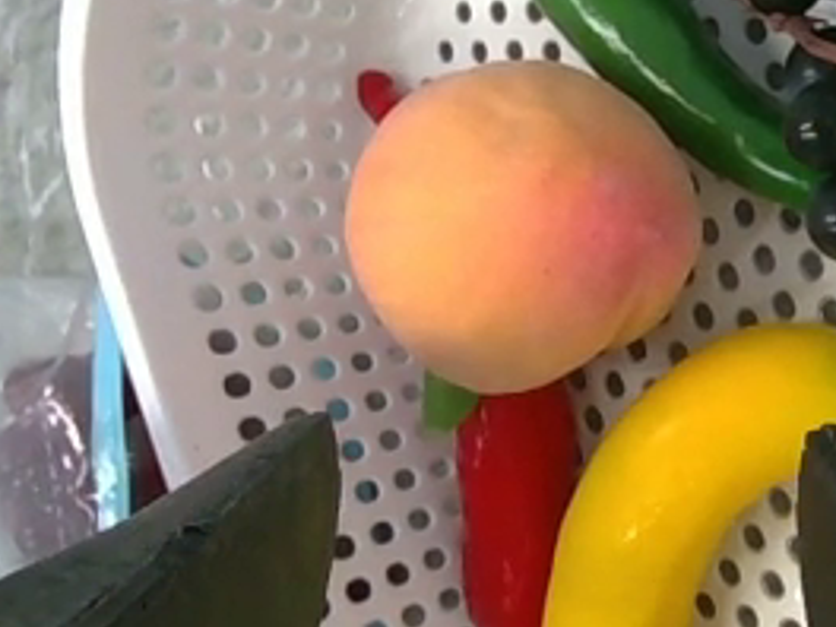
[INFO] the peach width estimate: 0.071 meters.
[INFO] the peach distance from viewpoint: 0.242 meters.
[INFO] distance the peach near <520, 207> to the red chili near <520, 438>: 0.084 meters.
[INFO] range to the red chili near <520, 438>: 0.308 meters.
